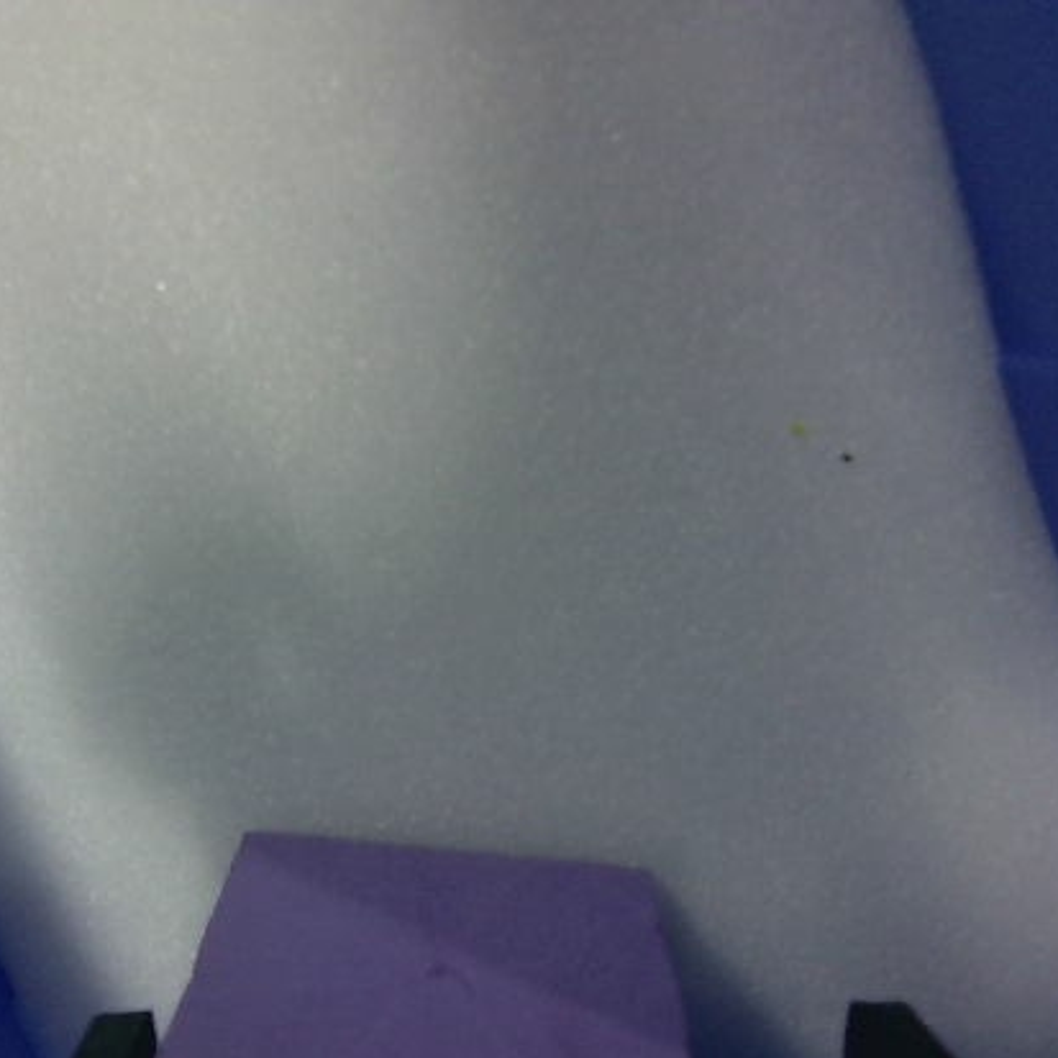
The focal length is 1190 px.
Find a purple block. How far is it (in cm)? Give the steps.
Location: (436, 1025)
Edges: (170, 1032), (685, 1032)
Apparent size = 685 − 170 = 515 px
Physical size ≈ 5.7 cm
Depth = focal length × physical size / apparent size = 1190 × 5.7 / 515 = 13.2 cm
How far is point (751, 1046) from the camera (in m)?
0.18
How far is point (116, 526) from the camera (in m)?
0.17
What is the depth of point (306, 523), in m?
0.16
